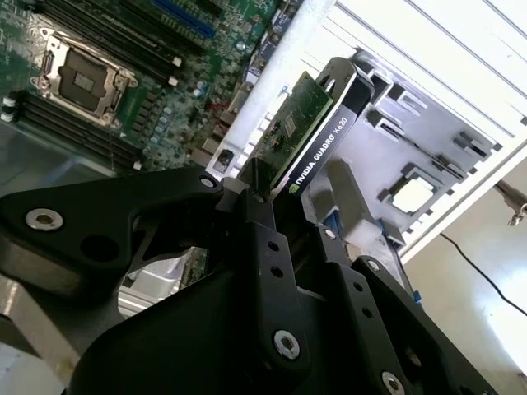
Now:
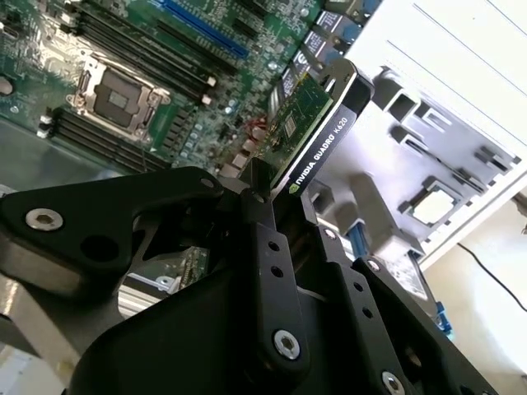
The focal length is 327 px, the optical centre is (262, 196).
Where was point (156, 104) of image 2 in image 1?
[123, 87]
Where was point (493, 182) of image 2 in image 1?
[474, 169]
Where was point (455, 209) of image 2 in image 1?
[436, 197]
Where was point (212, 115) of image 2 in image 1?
[181, 98]
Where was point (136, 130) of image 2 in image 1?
[103, 114]
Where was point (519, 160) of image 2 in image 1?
[500, 146]
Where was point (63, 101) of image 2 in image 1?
[27, 84]
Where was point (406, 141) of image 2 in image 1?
[381, 126]
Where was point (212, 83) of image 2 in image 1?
[178, 63]
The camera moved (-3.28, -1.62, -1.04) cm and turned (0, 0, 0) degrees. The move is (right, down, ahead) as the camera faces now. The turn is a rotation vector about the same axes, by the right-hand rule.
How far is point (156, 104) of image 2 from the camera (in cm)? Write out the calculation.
In image 1: (123, 87)
Lens distortion: small
Corrected for the turn = (123, 87) rotated by (0, 0, 0) degrees = (123, 87)
Parallax in x = 123 − 156 = -33 px
Pixels from centre = 123 − 262 = -139 px
Depth = (focal length × move right − pixels from centre × move ahead) ÷ parallax = (327 × (-3.28) − (-139) × (-1.04)) ÷ (-33) = (-1072.56 − 144.56) ÷ (-33) = -1217.12 ÷ (-33) = 36.9 cm
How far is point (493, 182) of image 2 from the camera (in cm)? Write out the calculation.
In image 1: (474, 169)
Lens distortion: small
Corrected for the turn = (474, 169) rotated by (0, 0, 0) degrees = (474, 169)
Parallax in x = 474 − 493 = -19 px
Pixels from centre = 474 − 262 = 212 px
Depth = (focal length × move right − pixels from centre × move ahead) ÷ parallax = (327 × (-3.28) − 212 × (-1.04)) ÷ (-19) = (-1072.56 − (-220.48)) ÷ (-19) = -852.08 ÷ (-19) = 44.8 cm
